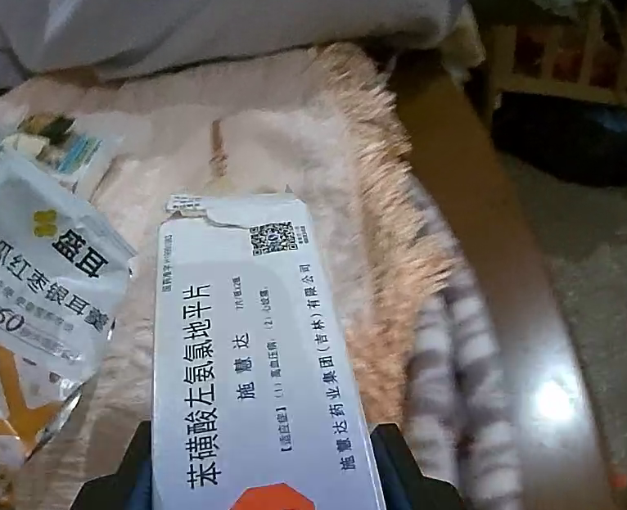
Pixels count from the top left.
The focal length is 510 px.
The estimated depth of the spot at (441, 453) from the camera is 0.154 m.
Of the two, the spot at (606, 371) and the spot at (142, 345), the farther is the spot at (606, 371).
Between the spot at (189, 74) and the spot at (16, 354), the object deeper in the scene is the spot at (189, 74).
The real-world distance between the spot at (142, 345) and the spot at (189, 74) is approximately 0.273 m.
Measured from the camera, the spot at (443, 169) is 0.306 m away.
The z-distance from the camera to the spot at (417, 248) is 0.219 m.
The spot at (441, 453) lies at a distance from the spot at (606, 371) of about 0.685 m.
